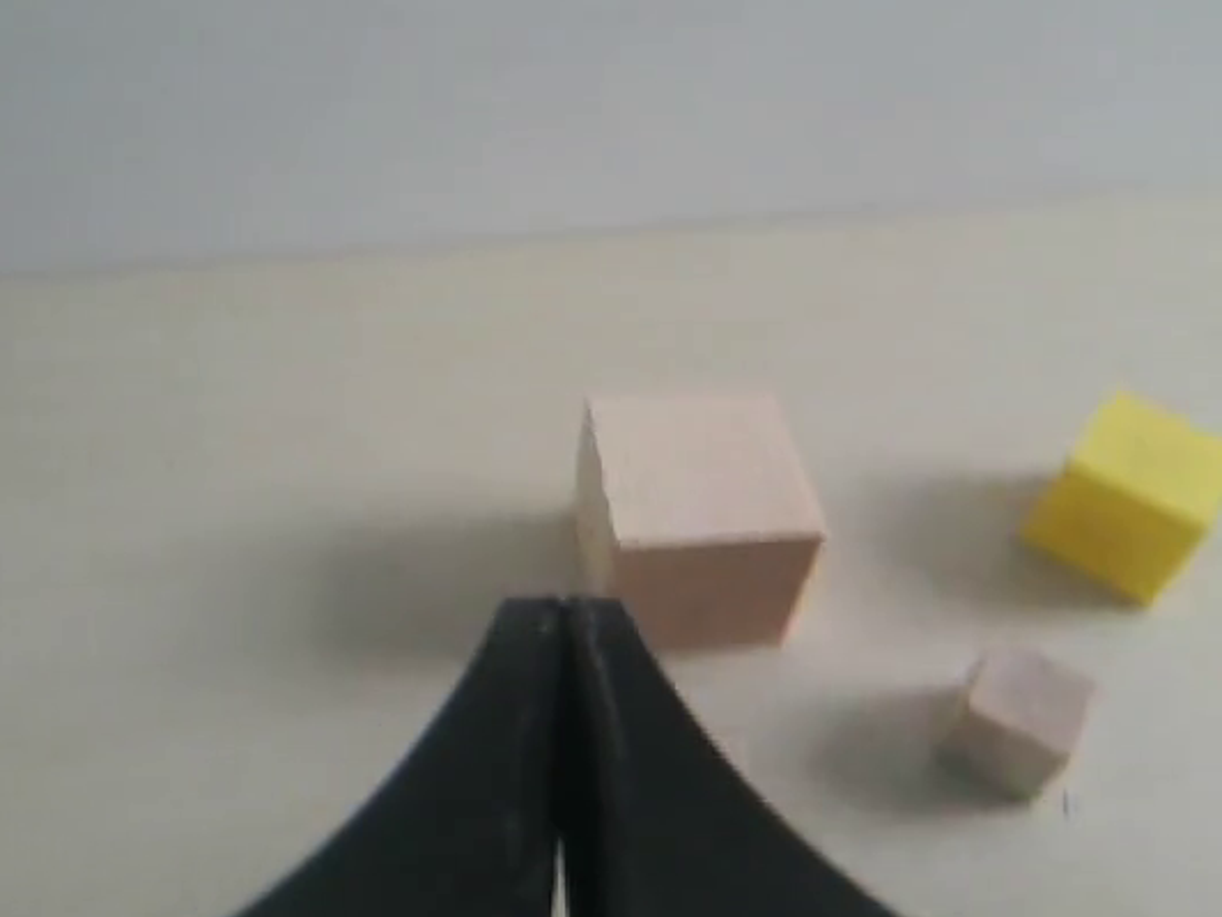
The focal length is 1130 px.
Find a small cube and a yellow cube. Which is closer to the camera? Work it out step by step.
Small cube: pixel (1016, 725), depth ≈ 40.0 cm
Yellow cube: pixel (1145, 483), depth ≈ 46.3 cm
Compare the depths: 40.0 < 46.3
Closer to the camera: small cube
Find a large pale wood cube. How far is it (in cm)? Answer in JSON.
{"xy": [699, 525], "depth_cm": 41.2}
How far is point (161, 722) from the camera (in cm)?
42.7
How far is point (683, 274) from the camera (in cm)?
65.2
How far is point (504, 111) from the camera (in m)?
0.60
